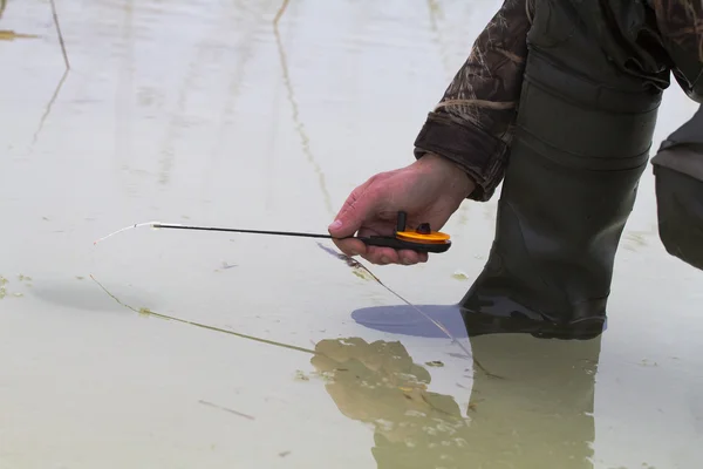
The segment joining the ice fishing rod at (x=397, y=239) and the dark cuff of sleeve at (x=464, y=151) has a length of 15.0 cm.
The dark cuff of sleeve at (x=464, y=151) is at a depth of 199.4 cm.
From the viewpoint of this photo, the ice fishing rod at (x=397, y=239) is 191.9 cm away.
